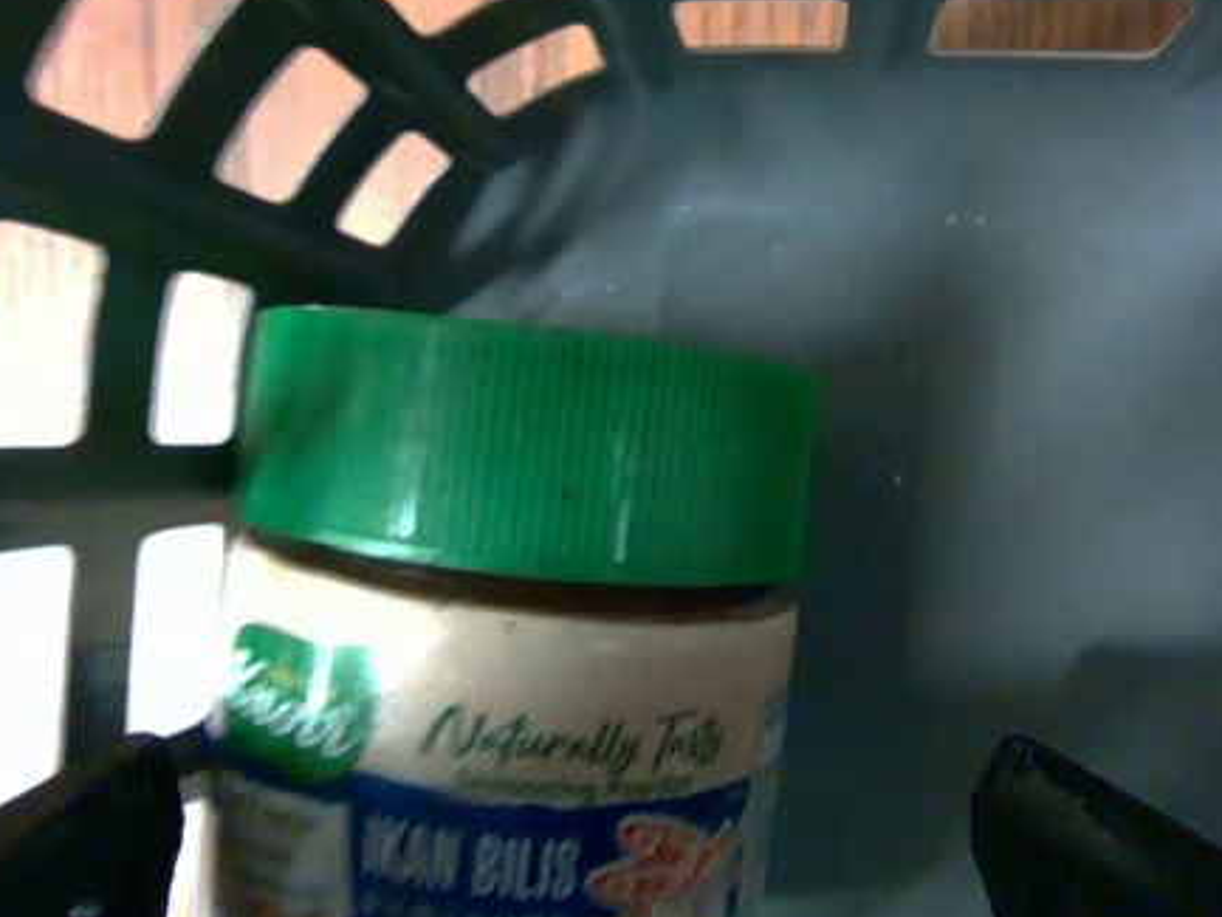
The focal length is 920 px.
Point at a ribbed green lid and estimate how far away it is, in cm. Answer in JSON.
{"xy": [469, 447], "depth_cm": 8.1}
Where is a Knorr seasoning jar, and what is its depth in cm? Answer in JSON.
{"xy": [520, 492], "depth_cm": 8.1}
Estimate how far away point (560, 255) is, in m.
0.14
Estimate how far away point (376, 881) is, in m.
0.08
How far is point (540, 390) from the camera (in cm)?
8.1
